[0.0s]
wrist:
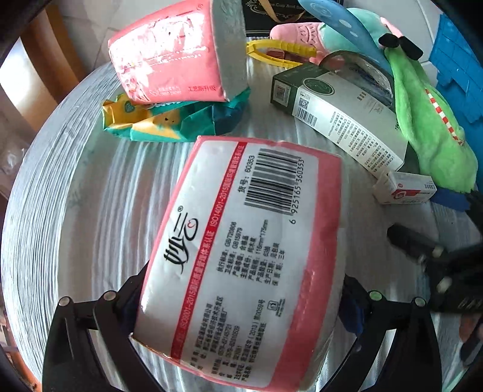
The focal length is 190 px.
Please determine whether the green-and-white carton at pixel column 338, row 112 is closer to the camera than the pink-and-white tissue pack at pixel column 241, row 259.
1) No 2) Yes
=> 1
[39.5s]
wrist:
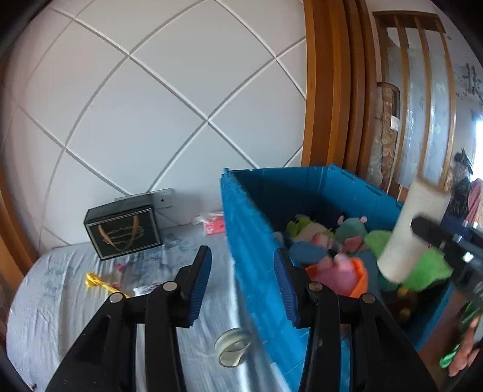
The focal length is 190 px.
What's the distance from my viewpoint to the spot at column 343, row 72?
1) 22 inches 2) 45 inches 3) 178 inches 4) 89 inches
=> 1
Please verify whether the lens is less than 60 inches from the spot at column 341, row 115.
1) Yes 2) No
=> 1
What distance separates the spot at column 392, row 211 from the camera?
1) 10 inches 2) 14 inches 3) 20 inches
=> 2
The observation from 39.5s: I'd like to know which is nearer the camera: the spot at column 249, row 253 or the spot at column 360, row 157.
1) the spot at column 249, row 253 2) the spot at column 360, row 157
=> 1
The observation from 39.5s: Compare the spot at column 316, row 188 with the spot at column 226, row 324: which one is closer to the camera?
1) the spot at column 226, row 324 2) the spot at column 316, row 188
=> 1
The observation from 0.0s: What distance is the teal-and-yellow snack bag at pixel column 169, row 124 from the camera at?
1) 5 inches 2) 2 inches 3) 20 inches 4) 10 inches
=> 1
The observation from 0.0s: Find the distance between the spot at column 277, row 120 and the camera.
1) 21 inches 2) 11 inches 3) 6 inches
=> 3
